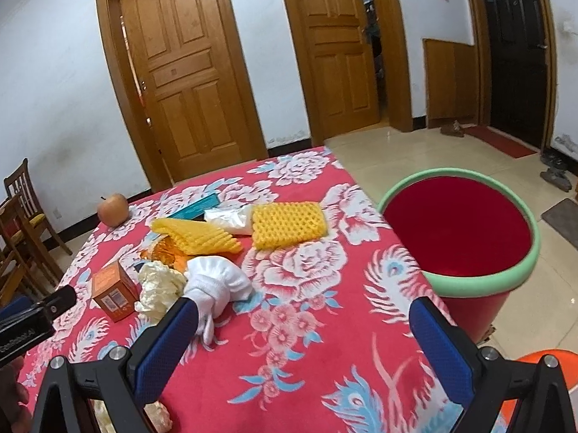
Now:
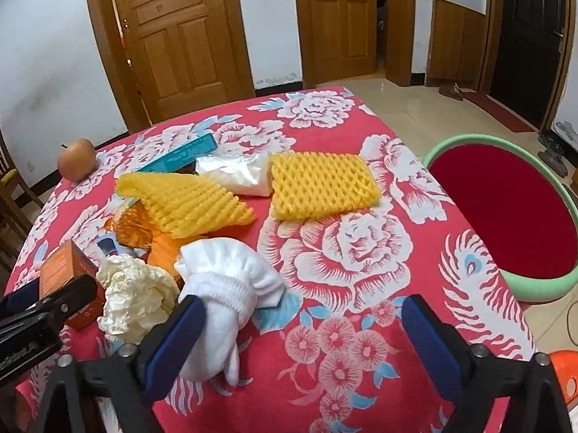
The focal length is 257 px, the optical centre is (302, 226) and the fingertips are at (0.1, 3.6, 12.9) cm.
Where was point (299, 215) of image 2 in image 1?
[268, 244]
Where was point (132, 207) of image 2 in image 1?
[162, 240]
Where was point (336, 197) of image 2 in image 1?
[294, 231]
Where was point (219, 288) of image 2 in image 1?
[204, 283]
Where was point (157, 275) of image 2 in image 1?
[174, 273]
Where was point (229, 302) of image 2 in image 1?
[209, 292]
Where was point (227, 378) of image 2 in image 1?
[204, 337]
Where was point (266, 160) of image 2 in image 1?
[250, 210]
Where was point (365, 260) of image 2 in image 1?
[310, 270]
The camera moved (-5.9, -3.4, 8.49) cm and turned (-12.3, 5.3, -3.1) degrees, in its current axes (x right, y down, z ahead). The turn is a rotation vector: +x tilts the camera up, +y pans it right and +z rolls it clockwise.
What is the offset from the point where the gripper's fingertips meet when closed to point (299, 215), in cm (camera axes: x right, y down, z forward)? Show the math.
Match in image 1: (268, 244)
Lens distortion: small
With the camera's turn undone = (268, 244) rotated by (12.3, -5.3, 3.1) degrees = (244, 186)
Shift in x = 244 - 299 = -55 px
Pixels from centre = 244 - 302 = -58 px
Depth = (focal length * move right - pixels from centre * move ahead) / shift = (257 * (-5.9) - (-58) * 8.49) / (-55) = (-1516.3 - (-492.42)) / (-55) = -1023.88 / (-55) = 18.6 cm
Right of the camera = (x - centre x) * depth / focal length = (299 - 302) * 18.6 / 257 = -0.2 cm
Down from the camera = (y - centre y) * depth / focal length = (215 - 226) * 18.6 / 257 = -0.8 cm
Offset = (right, down, depth) - fingertips = (-0.2, -0.8, 18.6) - (0.1, 3.6, 12.9) = (-0.3, -4.4, 5.7) cm
Is that point where the fingertips would close? no
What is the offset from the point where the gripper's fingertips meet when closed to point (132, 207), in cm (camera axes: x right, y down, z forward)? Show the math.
Match in image 1: (162, 240)
Lens distortion: too large to triangulate
Depth ~ 15.3 cm
Right of the camera ~ -12.1 cm
Down from the camera ~ -1.4 cm
Offset = (right, down, depth) - fingertips = (-12.1, -1.4, 15.3) - (0.1, 3.6, 12.9) = (-12.2, -5.0, 2.4) cm
Is that point where the fingertips would close? no
